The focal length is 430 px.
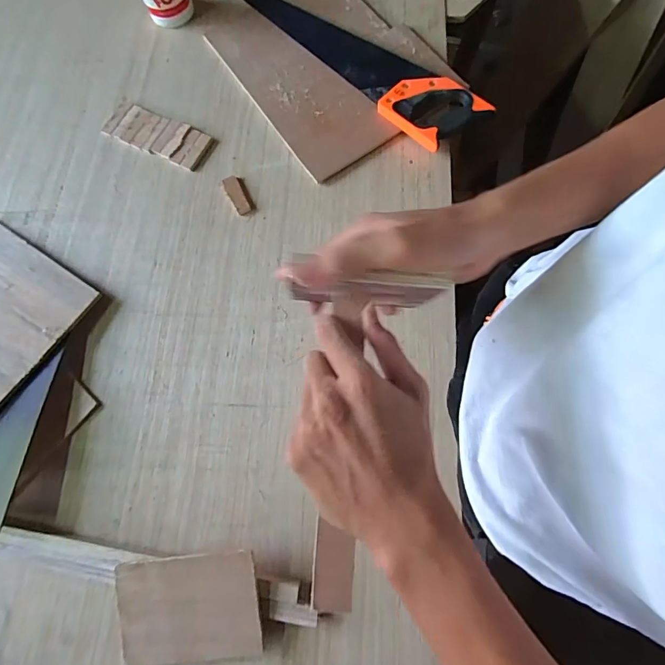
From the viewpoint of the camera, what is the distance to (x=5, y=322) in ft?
1.973

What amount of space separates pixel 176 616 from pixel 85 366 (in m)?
0.323

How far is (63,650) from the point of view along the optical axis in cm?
55.8

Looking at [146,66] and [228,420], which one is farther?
[146,66]

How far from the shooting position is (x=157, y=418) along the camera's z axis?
1.947ft

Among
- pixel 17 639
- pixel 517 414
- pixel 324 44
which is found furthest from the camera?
pixel 324 44

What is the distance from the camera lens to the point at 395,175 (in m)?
0.631

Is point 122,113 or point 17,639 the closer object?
point 17,639

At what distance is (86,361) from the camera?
1.992ft

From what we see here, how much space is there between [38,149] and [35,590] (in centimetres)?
64.8

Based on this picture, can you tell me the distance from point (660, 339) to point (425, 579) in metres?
0.193

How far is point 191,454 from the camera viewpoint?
0.580 metres

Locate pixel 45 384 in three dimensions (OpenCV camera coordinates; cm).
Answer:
(-38.1, 6.2, 58.7)

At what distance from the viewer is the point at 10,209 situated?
665 mm

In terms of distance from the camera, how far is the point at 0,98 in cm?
73.7

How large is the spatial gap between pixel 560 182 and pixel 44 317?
649 millimetres

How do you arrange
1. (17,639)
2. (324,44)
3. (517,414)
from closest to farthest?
(517,414) → (17,639) → (324,44)

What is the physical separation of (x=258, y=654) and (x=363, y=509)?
35.8 cm

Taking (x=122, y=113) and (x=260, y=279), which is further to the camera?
(x=122, y=113)

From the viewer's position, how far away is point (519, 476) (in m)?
0.373

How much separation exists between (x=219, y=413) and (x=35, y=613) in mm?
302

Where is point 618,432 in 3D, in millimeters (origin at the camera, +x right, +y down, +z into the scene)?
(183, 60, 287)

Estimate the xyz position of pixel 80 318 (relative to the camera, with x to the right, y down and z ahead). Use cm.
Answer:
(-34.9, -2.5, 59.7)
